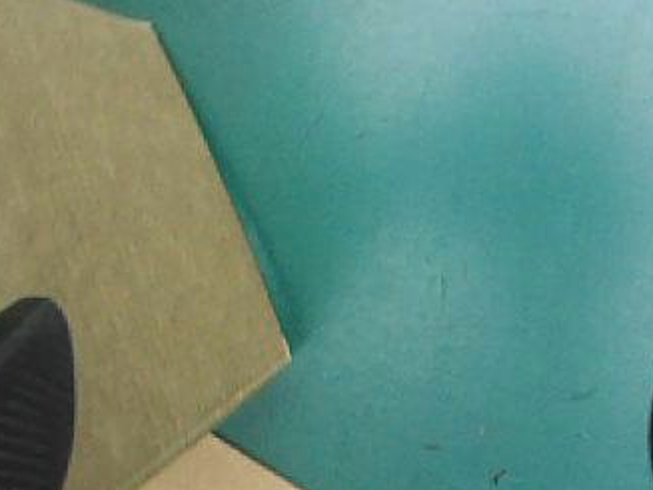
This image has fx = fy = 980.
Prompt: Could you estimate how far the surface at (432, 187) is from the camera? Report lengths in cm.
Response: ~26.9 centimetres

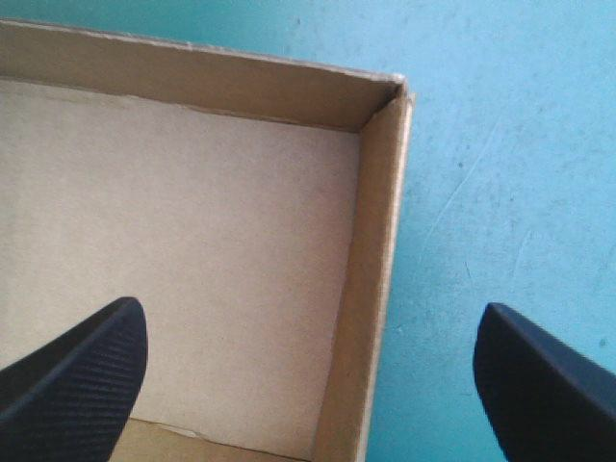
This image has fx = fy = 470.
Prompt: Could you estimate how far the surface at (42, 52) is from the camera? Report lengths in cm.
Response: ~20.8 centimetres

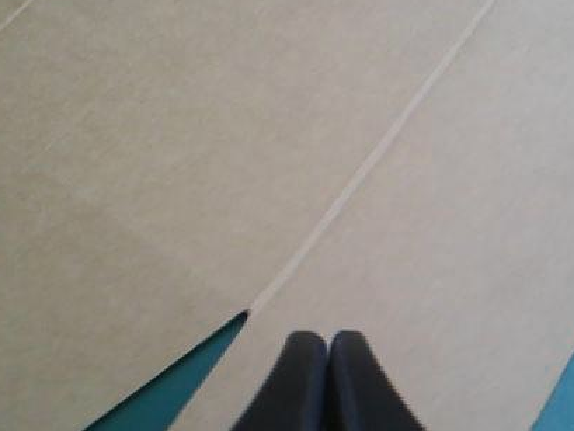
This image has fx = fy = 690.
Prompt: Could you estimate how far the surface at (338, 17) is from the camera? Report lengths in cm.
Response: ~30.1 centimetres

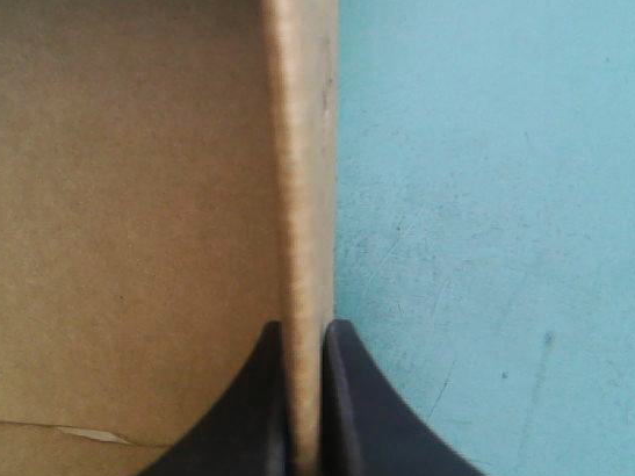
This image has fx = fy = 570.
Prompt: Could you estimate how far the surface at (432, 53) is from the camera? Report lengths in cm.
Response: ~44.4 centimetres

